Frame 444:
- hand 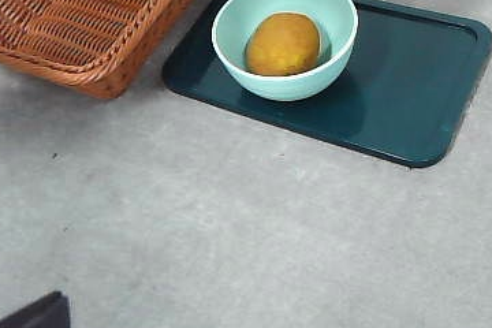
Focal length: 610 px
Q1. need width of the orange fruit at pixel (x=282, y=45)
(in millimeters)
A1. about 61 mm

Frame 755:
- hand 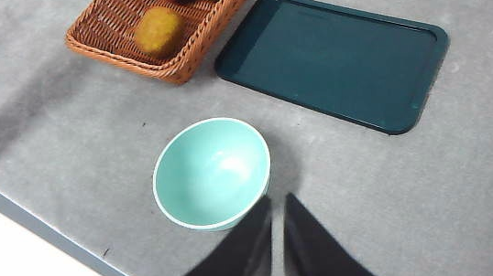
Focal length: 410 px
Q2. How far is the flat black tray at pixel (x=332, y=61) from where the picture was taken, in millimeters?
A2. about 521 mm

